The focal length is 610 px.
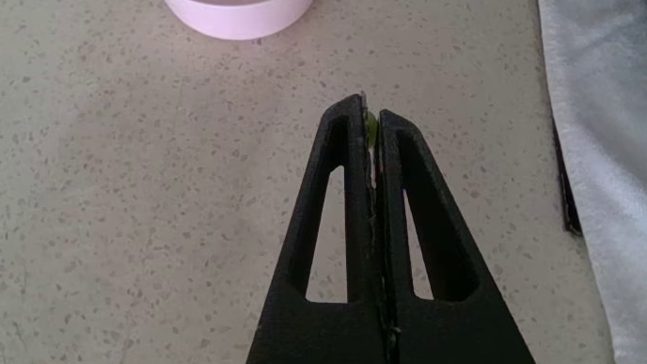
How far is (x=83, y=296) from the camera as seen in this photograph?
0.297 m

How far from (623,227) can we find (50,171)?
0.301 metres

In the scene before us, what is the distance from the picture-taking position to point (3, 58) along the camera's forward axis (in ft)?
1.163

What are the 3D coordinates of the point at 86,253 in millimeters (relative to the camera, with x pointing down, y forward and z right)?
(36, 306, -120)

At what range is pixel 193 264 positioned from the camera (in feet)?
1.002

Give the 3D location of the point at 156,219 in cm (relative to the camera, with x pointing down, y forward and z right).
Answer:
(1.9, 31.5, -8.6)

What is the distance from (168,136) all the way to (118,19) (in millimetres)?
93

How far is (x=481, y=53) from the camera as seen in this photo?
1.208 feet

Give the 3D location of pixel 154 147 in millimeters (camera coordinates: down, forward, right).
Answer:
(-19, 333, -93)

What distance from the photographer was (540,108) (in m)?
0.352

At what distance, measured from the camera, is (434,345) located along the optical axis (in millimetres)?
81

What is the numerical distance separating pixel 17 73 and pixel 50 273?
5.01 inches

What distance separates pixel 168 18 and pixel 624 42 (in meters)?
0.277

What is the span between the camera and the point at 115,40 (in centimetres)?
36.3

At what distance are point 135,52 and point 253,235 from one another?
0.454ft

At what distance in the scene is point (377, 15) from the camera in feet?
1.245

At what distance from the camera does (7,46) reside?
359 millimetres

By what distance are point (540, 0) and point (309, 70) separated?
0.504ft
